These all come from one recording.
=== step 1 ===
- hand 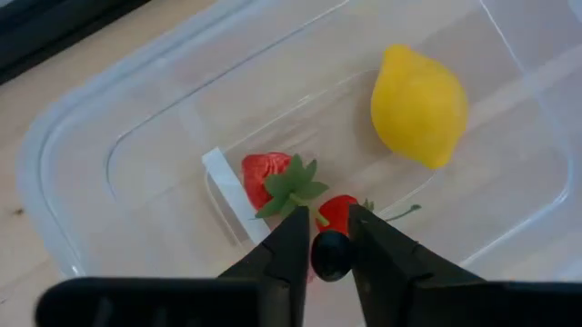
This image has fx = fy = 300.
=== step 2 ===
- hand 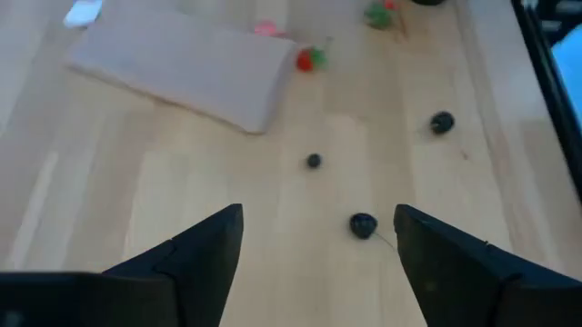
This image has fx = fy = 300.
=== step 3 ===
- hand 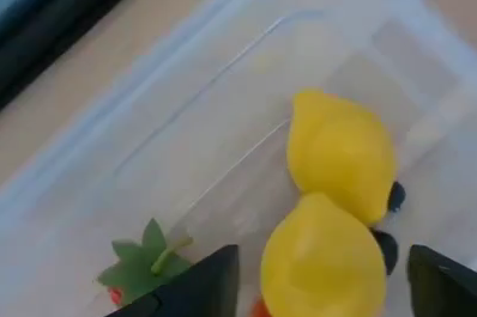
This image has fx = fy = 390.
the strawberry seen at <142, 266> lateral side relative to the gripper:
Left
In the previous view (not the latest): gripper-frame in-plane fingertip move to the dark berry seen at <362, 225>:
Right by 5.5 cm / down by 9.3 cm
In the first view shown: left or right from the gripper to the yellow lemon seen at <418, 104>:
Right
